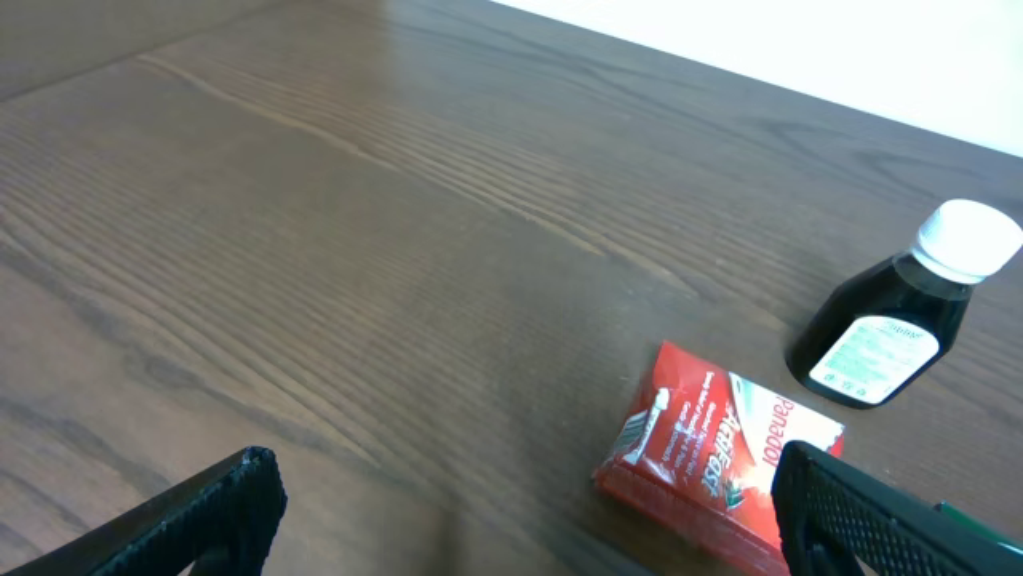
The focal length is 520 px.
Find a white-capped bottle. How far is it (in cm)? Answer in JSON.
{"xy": [883, 328], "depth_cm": 23.1}
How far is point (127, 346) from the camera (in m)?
0.26
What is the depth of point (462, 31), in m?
0.56
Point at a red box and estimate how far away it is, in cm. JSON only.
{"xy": [691, 464], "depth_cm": 20.6}
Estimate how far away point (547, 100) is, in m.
0.47
